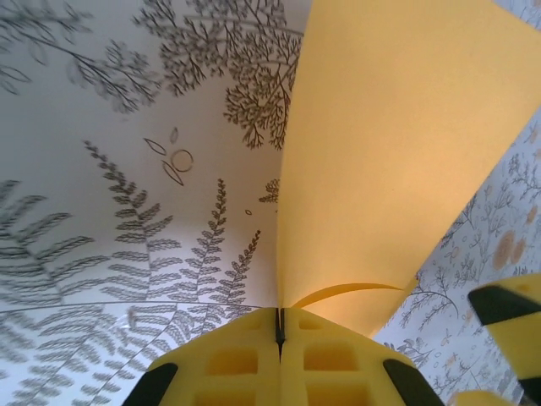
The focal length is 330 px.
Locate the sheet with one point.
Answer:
[397, 151]

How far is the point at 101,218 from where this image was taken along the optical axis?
0.325 feet

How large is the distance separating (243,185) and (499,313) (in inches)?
4.95

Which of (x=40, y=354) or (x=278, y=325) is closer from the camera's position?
(x=278, y=325)

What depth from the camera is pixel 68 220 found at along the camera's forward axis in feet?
0.309

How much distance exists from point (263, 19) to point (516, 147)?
24.3cm

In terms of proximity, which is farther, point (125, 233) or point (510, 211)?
point (510, 211)

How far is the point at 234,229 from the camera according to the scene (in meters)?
0.127

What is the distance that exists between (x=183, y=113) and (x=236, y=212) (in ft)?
0.135

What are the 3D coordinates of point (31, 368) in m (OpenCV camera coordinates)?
(-0.074, 0.050, 0.099)

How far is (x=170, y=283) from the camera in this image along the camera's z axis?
0.118m

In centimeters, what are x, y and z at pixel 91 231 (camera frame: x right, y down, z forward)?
(-5.5, 0.8, 9.9)

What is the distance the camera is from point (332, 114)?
124 mm

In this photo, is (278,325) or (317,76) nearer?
(278,325)

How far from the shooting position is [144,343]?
119 mm

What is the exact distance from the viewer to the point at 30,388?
10.1cm

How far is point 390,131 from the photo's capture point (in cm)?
13.7

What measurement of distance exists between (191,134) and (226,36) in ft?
0.110
